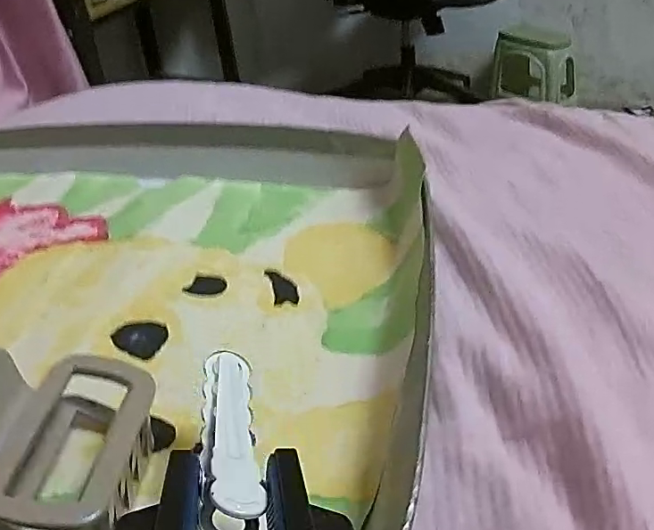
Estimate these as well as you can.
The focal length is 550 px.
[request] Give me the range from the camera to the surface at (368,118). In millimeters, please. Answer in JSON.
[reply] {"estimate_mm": 420}
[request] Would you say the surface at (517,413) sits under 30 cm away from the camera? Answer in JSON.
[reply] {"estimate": true}
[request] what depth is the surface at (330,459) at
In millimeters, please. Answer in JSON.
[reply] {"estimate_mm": 159}
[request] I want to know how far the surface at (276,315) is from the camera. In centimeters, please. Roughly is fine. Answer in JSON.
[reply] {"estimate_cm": 21}
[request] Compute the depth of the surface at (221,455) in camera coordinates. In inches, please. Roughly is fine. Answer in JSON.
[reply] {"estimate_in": 4}
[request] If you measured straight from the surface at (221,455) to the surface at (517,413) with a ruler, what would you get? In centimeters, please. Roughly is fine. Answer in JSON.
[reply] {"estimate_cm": 11}
